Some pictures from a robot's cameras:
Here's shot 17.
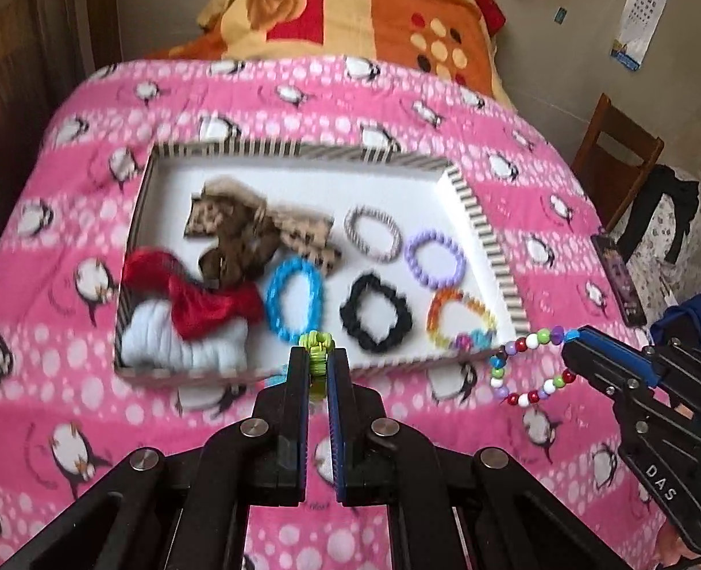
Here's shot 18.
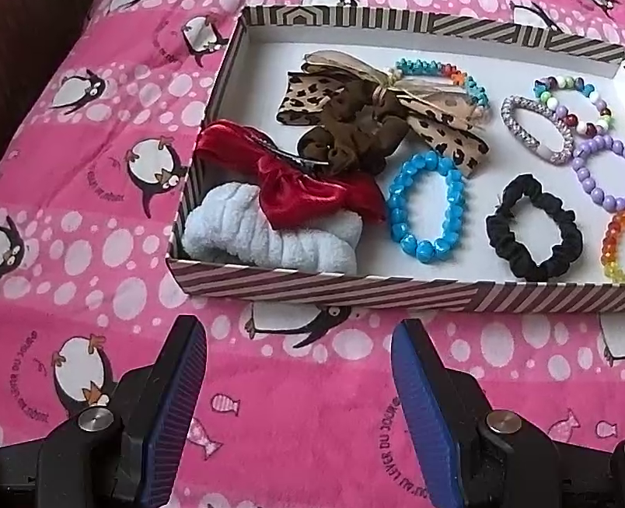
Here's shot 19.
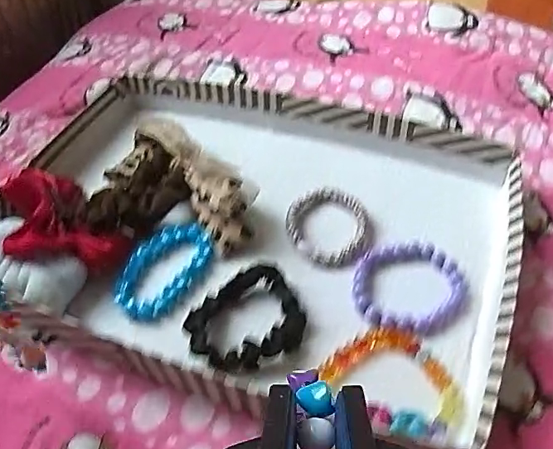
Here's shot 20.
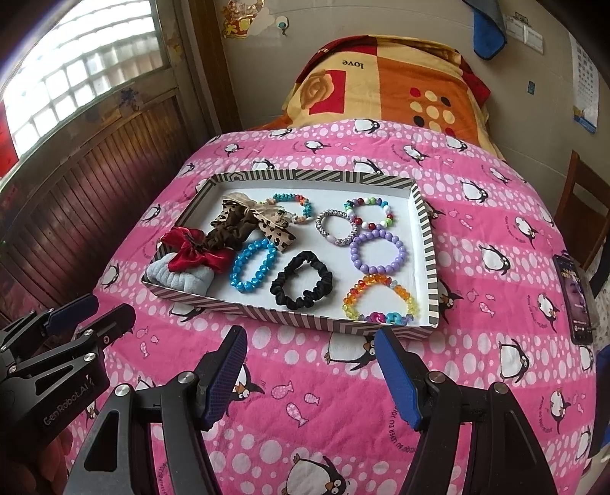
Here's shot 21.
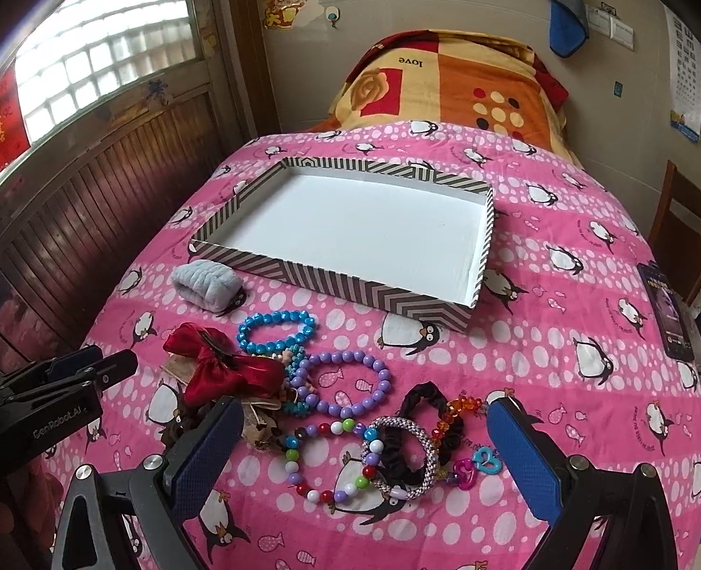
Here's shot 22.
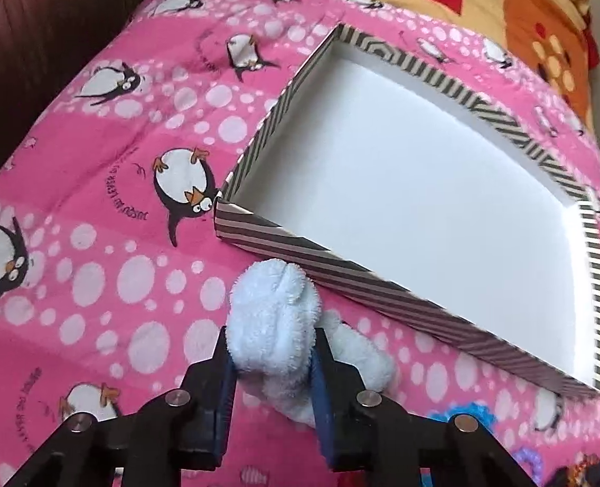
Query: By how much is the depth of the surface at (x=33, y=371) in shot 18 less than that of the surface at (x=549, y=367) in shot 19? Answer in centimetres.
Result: 3.3 cm
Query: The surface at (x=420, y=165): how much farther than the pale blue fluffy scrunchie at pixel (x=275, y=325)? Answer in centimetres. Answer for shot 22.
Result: ~12.5 cm
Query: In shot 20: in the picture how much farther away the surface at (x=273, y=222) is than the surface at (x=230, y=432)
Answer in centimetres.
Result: ~9.7 cm
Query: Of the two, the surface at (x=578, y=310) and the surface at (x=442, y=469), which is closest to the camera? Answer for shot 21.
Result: The surface at (x=442, y=469)
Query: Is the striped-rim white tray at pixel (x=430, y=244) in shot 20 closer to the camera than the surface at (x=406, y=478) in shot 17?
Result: No
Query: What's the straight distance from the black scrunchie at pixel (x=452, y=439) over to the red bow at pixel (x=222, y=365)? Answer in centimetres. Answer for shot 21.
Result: ~17.4 cm
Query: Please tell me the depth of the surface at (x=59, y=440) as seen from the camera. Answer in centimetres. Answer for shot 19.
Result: ~23.6 cm
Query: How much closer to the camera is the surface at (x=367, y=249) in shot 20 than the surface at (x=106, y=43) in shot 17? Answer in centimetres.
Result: 19.8 cm
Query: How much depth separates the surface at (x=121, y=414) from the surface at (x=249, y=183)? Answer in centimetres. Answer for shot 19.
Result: ~10.9 cm
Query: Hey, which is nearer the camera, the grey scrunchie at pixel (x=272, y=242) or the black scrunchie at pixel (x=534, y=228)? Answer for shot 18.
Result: The grey scrunchie
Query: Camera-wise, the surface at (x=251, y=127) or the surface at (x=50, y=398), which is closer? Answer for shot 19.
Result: The surface at (x=50, y=398)
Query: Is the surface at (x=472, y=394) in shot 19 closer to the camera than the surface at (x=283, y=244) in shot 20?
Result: Yes
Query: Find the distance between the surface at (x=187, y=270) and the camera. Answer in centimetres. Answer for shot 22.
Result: ~15.2 cm
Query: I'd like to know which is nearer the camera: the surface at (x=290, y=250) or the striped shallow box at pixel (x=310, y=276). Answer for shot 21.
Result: The striped shallow box at pixel (x=310, y=276)
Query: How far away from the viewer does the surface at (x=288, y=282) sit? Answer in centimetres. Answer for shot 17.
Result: ~28.7 cm
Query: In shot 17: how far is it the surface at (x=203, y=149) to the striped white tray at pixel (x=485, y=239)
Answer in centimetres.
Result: ~29.7 cm
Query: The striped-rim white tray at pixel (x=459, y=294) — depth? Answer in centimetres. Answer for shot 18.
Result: ~21.7 cm
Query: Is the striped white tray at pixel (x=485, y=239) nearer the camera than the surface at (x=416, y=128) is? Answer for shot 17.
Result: Yes
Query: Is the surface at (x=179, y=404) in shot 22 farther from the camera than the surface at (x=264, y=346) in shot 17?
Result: No
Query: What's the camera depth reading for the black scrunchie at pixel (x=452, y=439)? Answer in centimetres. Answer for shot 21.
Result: ~17.1 cm
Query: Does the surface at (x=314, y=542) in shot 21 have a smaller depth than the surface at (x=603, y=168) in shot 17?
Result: Yes
